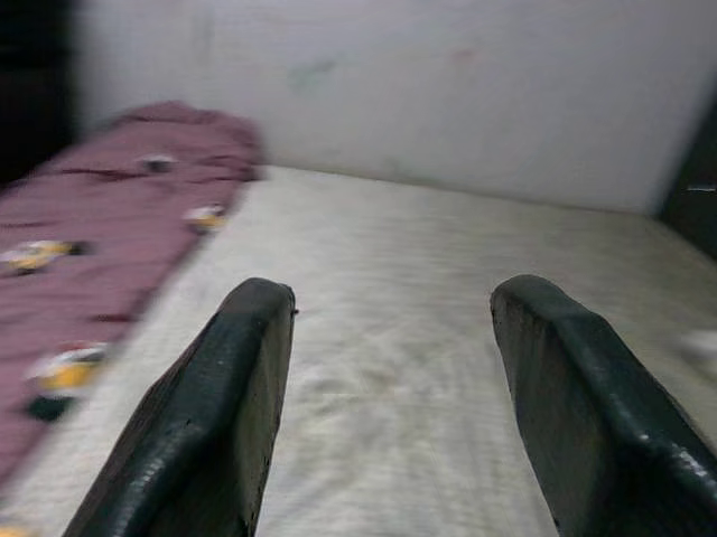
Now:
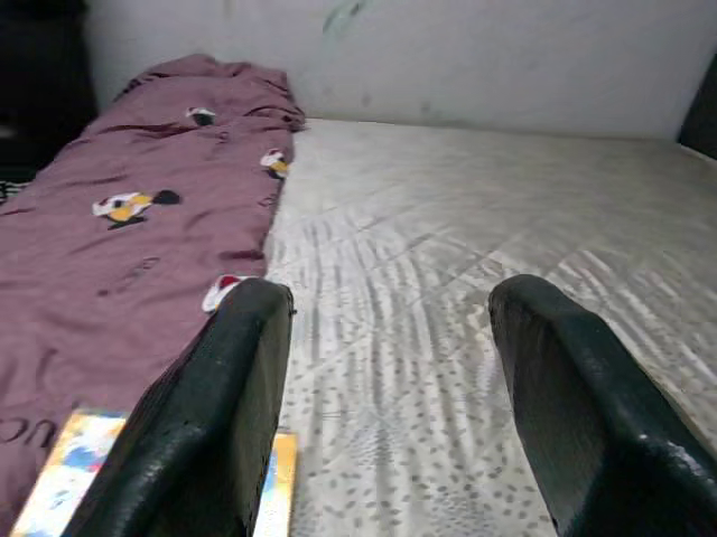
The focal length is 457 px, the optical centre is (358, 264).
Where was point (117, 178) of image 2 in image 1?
[43, 223]
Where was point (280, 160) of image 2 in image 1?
[217, 213]
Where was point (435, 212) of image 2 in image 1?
[341, 282]
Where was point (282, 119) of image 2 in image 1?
[238, 169]
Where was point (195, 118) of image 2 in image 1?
[147, 164]
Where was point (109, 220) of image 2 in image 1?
[10, 268]
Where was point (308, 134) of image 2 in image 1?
[264, 184]
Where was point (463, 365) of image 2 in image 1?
hidden
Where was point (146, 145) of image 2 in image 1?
[87, 190]
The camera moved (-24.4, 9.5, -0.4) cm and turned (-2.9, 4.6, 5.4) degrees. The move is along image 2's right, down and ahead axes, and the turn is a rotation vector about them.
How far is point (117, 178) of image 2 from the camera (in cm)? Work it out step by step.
Same point in image 1: (43, 223)
Lens distortion: small
Corrected for the turn = (43, 223) rotated by (2.9, -4.6, -5.4) degrees = (-20, 230)
Parallax in x = -20 - 117 = -137 px
Pixels from centre = -20 - 358 = -378 px
Depth = (focal length * move right - pixels from centre * move ahead) / parallax = (457 * (-24.4) - (-378) * (-0.4)) / (-137) = (-11150.8 - 151.2) / (-137) = -11302 / (-137) = 82.5 cm
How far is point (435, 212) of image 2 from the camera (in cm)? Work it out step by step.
Same point in image 1: (341, 282)
Lens distortion: small
Corrected for the turn = (341, 282) rotated by (2.9, -4.6, -5.4) degrees = (305, 262)
Parallax in x = 305 - 435 = -130 px
Pixels from centre = 305 - 358 = -53 px
Depth = (focal length * move right - pixels from centre * move ahead) / parallax = (457 * (-24.4) - (-53) * (-0.4)) / (-130) = (-11150.8 - 21.2) / (-130) = -11172 / (-130) = 85.9 cm
